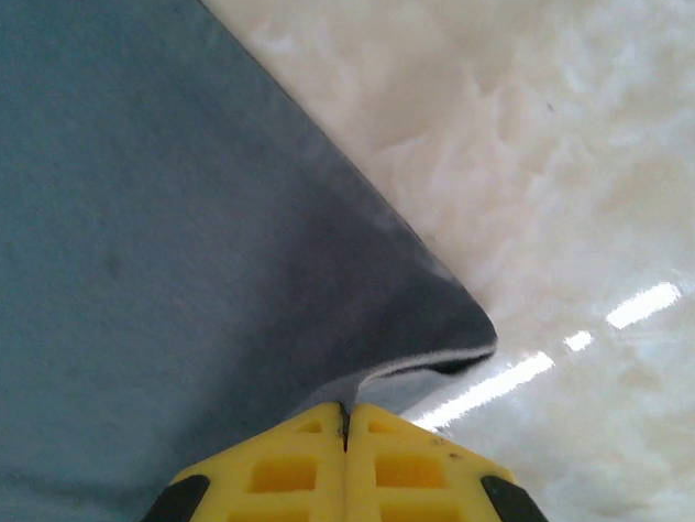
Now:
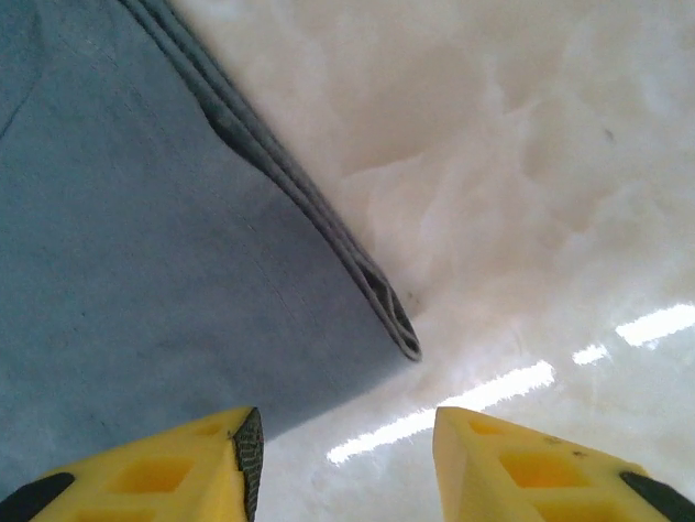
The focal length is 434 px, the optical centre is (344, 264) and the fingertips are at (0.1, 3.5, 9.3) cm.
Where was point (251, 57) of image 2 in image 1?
[301, 77]
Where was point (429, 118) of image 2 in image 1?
[429, 107]
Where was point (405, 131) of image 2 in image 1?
[412, 118]
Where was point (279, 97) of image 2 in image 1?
[324, 104]
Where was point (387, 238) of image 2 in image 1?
[408, 197]
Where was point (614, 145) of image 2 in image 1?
[554, 114]
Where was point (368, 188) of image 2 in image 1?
[391, 162]
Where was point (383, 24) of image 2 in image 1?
[392, 48]
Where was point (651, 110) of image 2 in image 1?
[574, 88]
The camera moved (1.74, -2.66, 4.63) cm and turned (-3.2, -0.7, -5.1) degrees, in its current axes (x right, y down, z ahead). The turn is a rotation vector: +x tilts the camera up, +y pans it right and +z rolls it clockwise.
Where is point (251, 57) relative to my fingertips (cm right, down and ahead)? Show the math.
Same point in image 1: (301, 77)
Lens distortion: small
Without the rotation = (301, 77) rotated by (3.2, 0.7, 5.1) degrees = (324, 45)
Shift in x = 324 − 251 = 73 px
Pixels from centre = 324 − 344 = -20 px
Depth = (focal length × move right − pixels from centre × move ahead) ÷ shift = (434 × 1.74 − (-20) × 4.63) ÷ 73 = (755.16 − (-92.6)) ÷ 73 = 847.76 ÷ 73 = 11.6 cm
Right of the camera = (x − centre x) × depth ÷ focal length = (251 − 344) × 11.6 ÷ 434 = -2.5 cm
Down from the camera = (y − centre y) × depth ÷ focal length = (57 − 264) × 11.6 ÷ 434 = -5.5 cm
From the fingertips = (right, down, depth) − fingertips = (-2.5, -5.5, 11.6) − (0.1, 3.5, 9.3) = (-2.6, -9.0, 2.3) cm
Would closing now pinch that exact spot? no
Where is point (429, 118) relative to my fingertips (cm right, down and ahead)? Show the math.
Same point in image 1: (429, 107)
Lens distortion: small
Without the rotation = (429, 107) rotated by (3.2, 0.7, 5.1) degrees = (451, 87)
Shift in y = 87 − 118 = -31 px
Pixels from centre = 87 − 264 = -177 px
Depth = (focal length × move down − pixels from centre × move ahead) ÷ shift = (434 × (-2.66) − (-177) × 4.63) ÷ (-31) = (-1154.44 − (-819.51)) ÷ (-31) = -334.93 ÷ (-31) = 10.8 cm
Right of the camera = (x − centre x) × depth ÷ focal length = (429 − 344) × 10.8 ÷ 434 = 2.1 cm
Down from the camera = (y − centre y) × depth ÷ focal length = (118 − 264) × 10.8 ÷ 434 = -3.6 cm
From the fingertips = (right, down, depth) − fingertips = (2.1, -3.6, 10.8) − (0.1, 3.5, 9.3) = (2.0, -7.1, 1.5) cm
Would closing now pinch that exact spot? no
